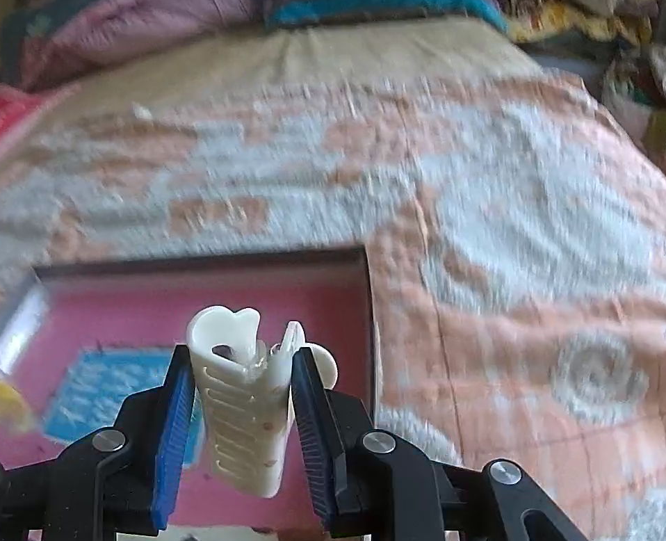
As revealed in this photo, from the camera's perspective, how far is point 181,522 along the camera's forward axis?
193mm

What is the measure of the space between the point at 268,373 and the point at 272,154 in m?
0.409

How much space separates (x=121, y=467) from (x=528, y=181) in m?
0.424

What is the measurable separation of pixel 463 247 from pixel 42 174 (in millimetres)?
605

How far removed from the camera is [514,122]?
484mm

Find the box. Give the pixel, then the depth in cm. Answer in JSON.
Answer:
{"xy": [205, 265], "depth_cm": 31.2}

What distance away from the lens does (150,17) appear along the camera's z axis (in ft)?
3.275

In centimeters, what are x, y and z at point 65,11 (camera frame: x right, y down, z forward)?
(-76.4, -79.2, 92.0)

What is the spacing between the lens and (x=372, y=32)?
883mm

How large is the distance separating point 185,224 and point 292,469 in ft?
0.884

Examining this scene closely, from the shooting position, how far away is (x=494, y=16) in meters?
0.929

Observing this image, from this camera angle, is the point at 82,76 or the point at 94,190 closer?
the point at 94,190

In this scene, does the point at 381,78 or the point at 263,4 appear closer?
the point at 381,78

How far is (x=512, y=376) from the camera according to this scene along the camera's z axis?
24.2cm

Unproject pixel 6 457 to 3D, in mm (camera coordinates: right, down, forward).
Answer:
(-222, 140, 215)

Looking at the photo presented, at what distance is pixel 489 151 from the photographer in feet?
1.451

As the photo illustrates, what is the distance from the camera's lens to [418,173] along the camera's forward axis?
1.380 ft

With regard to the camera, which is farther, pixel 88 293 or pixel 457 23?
pixel 457 23
